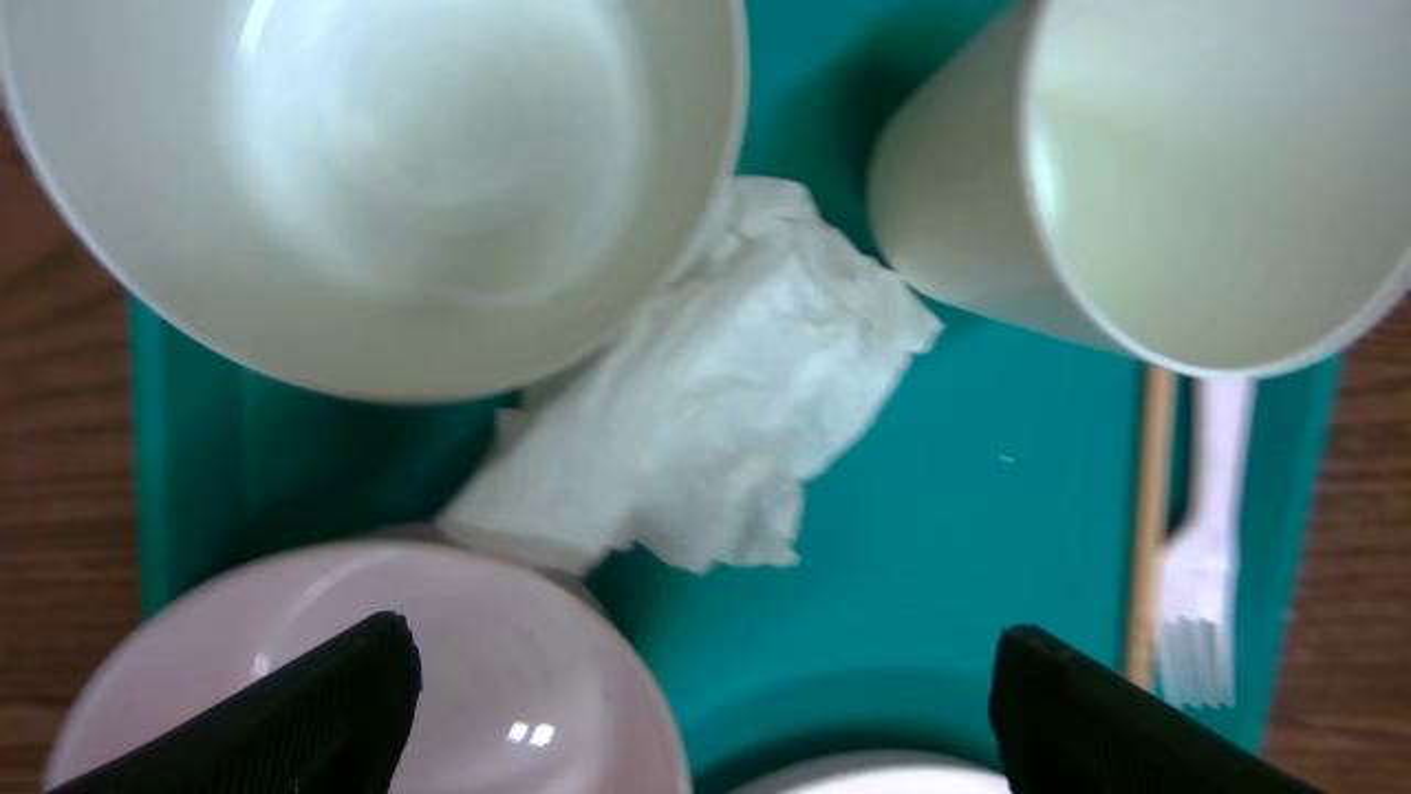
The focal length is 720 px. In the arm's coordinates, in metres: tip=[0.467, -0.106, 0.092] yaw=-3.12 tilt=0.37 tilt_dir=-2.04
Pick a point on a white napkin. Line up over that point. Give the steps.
White napkin: at (664, 453)
Where the gripper would land: (649, 509)
Error right in the image: about 0.003 m
Error up in the image: about 0.013 m
Image right, in the arm's axes = (cos(yaw), sin(yaw)) = (cos(-3.12), sin(-3.12)) = (-1.000, -0.022)
Image up, in the arm's axes = (-sin(yaw), cos(yaw)) = (0.022, -1.000)
Move = error right * image right + error up * image up = 0.003 * (-1.000, -0.022) + 0.013 * (0.022, -1.000) = (-0.003, -0.013) m
Goal = tip + move = (0.467, -0.106) + (-0.003, -0.013) = (0.464, -0.119) m
Distance to move = sqrt((-0.003)^2 + (-0.013)^2) = 0.013 m
Lined up before moving (within 0.02 m)? 0.013 < 0.02, so yes
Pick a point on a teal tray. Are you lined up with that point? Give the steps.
Teal tray: at (821, 658)
Where the gripper would land: (649, 509)
Error right in the image: about 0.051 m
Error up in the image: about -0.054 m
Image right, in the arm's axes = (cos(yaw), sin(yaw)) = (cos(-3.12), sin(-3.12)) = (-1.000, -0.022)
Image up, in the arm's axes = (-sin(yaw), cos(yaw)) = (0.022, -1.000)
Move = error right * image right + error up * image up = 0.051 * (-1.000, -0.022) + (-0.054) * (0.022, -1.000) = (-0.052, 0.053) m
Goal = tip + move = (0.467, -0.106) + (-0.052, 0.053) = (0.415, -0.053) m
Distance to move = sqrt((-0.052)^2 + 0.053^2) = 0.074 m
Lined up (within 0.02 m)? 0.074 >= 0.02, so no
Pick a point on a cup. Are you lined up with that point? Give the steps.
Cup: at (1138, 188)
Where the gripper would land: (649, 509)
Error right in the image: about 0.111 m
Error up in the image: about 0.073 m
Image right, in the arm's axes = (cos(yaw), sin(yaw)) = (cos(-3.12), sin(-3.12)) = (-1.000, -0.022)
Image up, in the arm's axes = (-sin(yaw), cos(yaw)) = (0.022, -1.000)
Move = error right * image right + error up * image up = 0.111 * (-1.000, -0.022) + 0.073 * (0.022, -1.000) = (-0.109, -0.075) m
Goal = tip + move = (0.467, -0.106) + (-0.109, -0.075) = (0.358, -0.181) m
Distance to move = sqrt((-0.109)^2 + (-0.075)^2) = 0.132 m
Lined up (within 0.02 m)? 0.132 >= 0.02, so no
